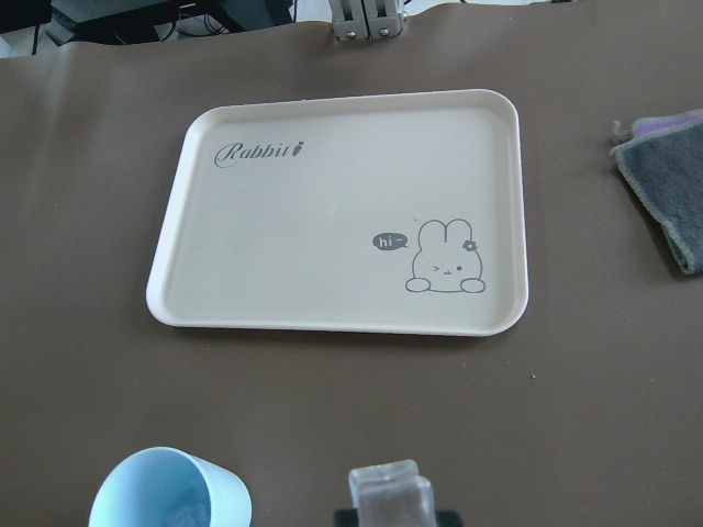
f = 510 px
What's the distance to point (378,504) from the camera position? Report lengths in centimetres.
15.6 cm.
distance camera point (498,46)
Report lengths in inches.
Looks like 18.5 in.
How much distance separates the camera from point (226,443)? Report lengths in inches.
Looks like 14.8 in.
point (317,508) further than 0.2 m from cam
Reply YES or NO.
YES
